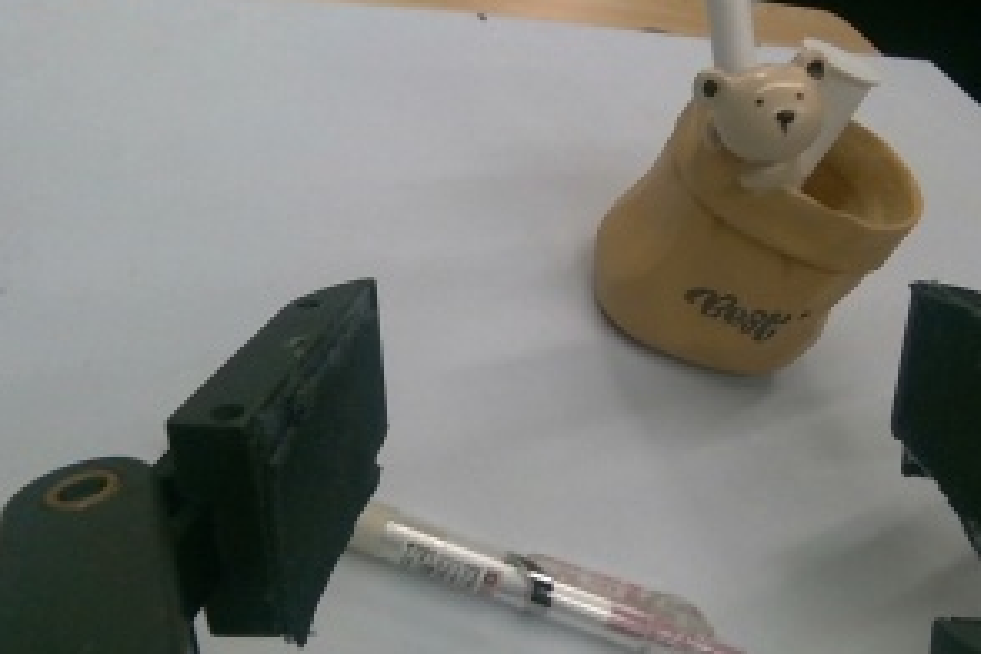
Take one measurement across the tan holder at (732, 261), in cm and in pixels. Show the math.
True size ≈ 7.3 cm
Edges: (654, 162), (838, 299)
Size in pixels = √((838 - 654)² + (299 - 162)²) = 229 px
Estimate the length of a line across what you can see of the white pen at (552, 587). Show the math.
True size ≈ 1.2 cm
Edges: (544, 612), (562, 562)
Size in pixels = √((562 - 544)² + (612 - 562)²) = 53 px
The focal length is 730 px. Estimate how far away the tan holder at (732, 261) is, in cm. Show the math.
Distance from the camera = focal length · true size / size in pixels = 730 · 7.3 / 229 = 23.3 cm
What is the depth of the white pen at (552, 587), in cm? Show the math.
Distance from the camera = focal length · true size / size in pixels = 730 · 1.2 / 53 = 16.5 cm
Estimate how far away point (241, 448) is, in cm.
6.4
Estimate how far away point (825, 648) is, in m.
0.20
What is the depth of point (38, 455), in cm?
16.1
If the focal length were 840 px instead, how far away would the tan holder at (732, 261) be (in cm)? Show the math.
Distance from the camera = focal length · true size / size in pixels = 840 · 7.3 / 229 = 26.8 cm
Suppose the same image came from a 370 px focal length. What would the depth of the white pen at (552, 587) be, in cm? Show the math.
Distance from the camera = focal length · true size / size in pixels = 370 · 1.2 / 53 = 8.4 cm
